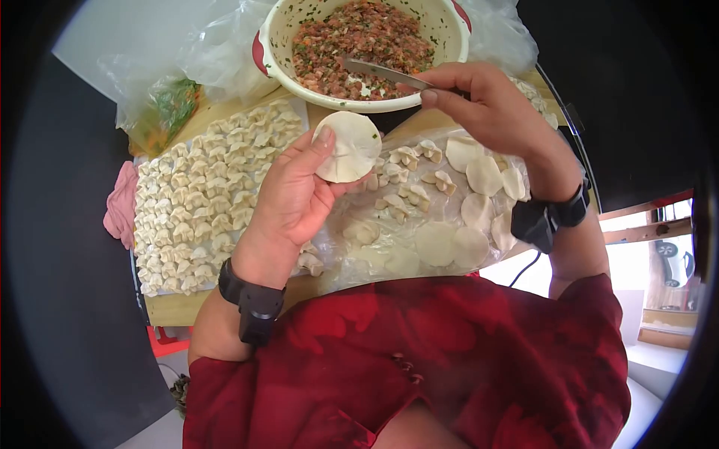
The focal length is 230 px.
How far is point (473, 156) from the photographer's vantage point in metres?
0.338

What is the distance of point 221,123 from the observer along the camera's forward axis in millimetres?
342

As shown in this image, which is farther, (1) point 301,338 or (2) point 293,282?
(2) point 293,282

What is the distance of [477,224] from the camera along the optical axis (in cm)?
32.9

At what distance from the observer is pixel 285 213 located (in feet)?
0.638

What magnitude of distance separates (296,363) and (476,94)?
0.277 meters

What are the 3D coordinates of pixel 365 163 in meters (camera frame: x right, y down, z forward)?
(0.007, -0.062, 0.228)

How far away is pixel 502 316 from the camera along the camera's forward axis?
0.583 feet

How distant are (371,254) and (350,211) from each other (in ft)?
0.233

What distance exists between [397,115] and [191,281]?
451mm

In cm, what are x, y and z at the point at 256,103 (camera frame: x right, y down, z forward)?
(-20.5, -24.3, 38.5)

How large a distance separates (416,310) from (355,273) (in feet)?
0.340

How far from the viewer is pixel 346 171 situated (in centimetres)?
23.0

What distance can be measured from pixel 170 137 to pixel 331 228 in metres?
0.447

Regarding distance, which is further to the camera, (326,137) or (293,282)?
(293,282)

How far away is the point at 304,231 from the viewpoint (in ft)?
0.711

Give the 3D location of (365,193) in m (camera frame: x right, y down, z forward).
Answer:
(0.011, -0.046, 0.348)

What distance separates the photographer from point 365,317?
0.216 metres

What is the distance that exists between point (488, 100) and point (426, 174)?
203 millimetres

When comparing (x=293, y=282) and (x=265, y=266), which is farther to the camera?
(x=293, y=282)

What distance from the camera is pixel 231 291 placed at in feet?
0.635
